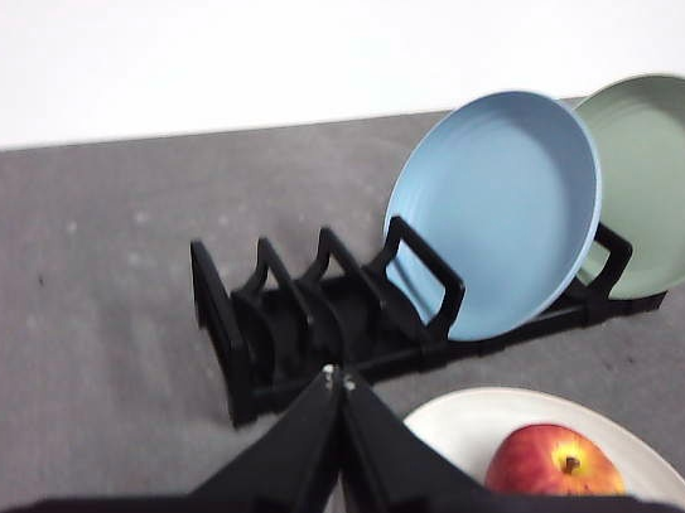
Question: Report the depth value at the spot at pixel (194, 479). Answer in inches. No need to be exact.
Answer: 14

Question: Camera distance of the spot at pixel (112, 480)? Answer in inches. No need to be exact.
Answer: 14

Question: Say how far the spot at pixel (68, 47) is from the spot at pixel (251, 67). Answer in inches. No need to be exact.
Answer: 8

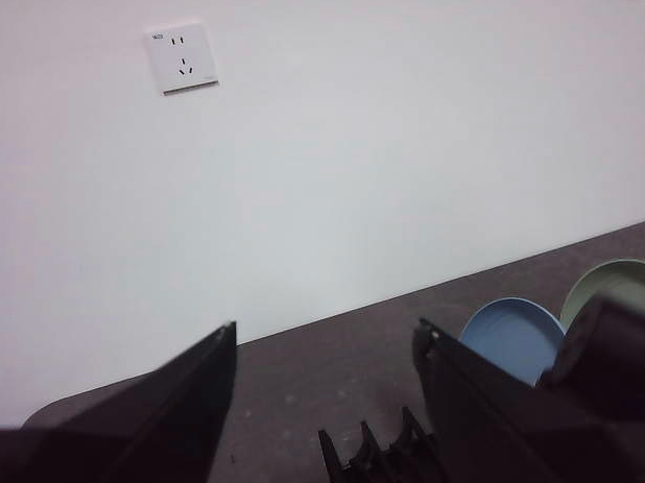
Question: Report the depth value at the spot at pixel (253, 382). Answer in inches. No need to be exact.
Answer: 31

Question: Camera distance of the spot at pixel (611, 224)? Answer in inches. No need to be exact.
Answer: 40

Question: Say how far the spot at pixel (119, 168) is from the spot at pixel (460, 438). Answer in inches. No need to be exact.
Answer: 30

